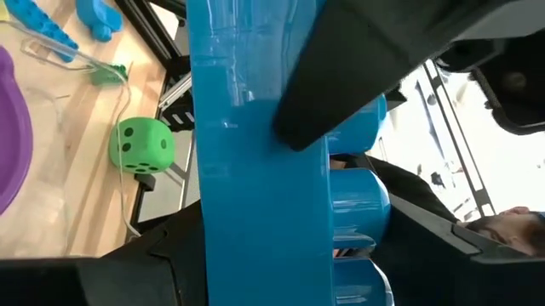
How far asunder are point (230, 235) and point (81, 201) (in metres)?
0.421

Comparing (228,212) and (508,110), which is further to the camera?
(508,110)

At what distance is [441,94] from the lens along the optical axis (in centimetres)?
265.2

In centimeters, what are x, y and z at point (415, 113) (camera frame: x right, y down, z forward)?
(220.4, -65.9, 426.8)

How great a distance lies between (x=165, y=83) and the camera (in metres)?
0.671

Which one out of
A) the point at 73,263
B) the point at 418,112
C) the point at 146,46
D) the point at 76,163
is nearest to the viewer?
the point at 73,263

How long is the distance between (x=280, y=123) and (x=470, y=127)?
3.072 m

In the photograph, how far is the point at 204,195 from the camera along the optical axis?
0.264 feet

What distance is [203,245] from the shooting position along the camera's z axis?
7.8 centimetres

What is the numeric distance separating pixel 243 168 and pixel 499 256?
6.3 centimetres

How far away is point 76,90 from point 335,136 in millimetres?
470

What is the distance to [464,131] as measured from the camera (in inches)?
97.53

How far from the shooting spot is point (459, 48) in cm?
13.2

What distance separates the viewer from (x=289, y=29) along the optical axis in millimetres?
80

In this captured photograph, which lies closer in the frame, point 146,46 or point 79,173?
point 79,173

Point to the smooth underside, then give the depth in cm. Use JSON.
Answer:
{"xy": [209, 247], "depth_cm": 8.0}

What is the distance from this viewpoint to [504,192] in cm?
217.9

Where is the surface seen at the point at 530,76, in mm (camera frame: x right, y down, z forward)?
(107, -33, 114)
